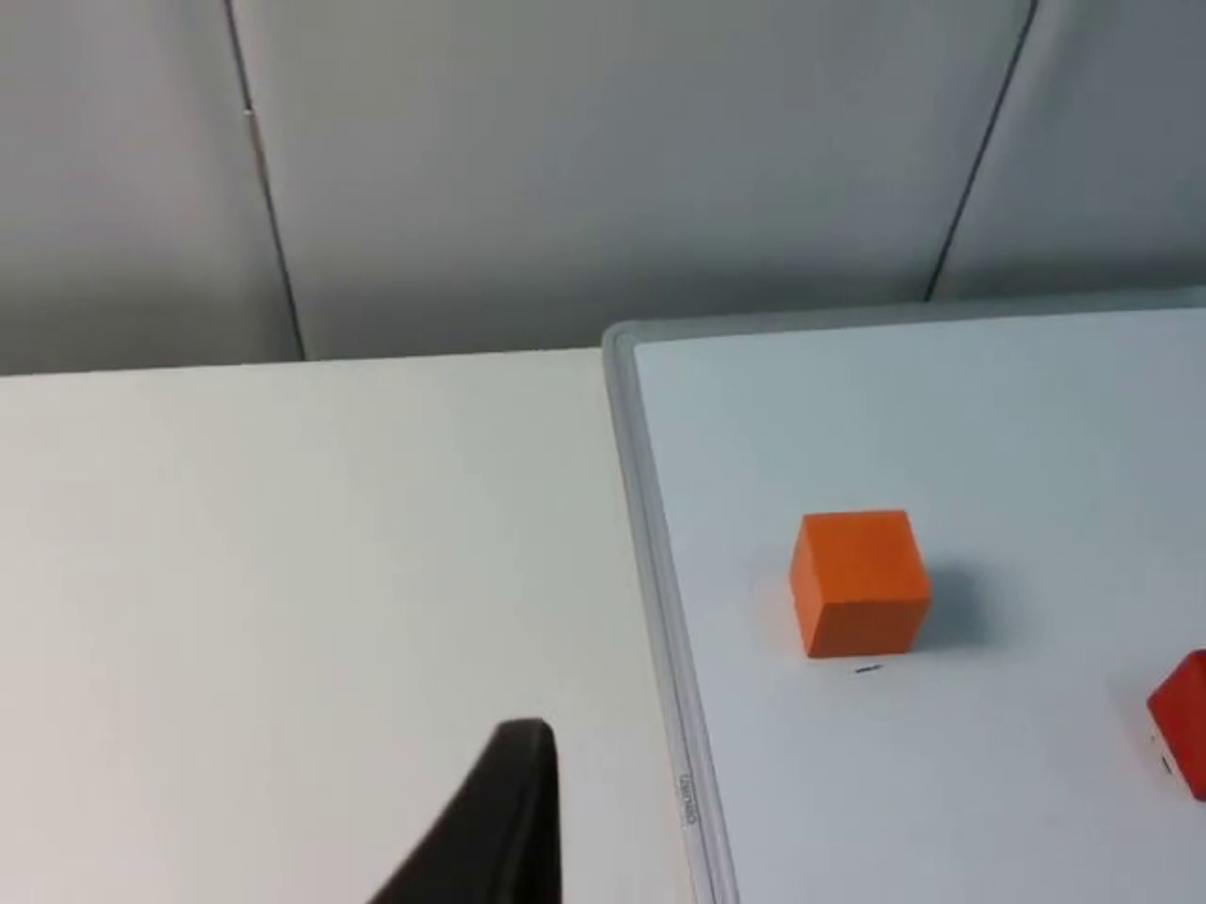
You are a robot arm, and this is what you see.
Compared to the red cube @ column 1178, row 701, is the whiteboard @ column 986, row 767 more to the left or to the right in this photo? Left.
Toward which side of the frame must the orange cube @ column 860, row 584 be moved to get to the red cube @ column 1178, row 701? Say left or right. Right.
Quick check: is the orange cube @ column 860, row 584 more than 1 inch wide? Yes.
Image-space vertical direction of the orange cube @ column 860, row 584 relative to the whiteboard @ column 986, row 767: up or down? Up.
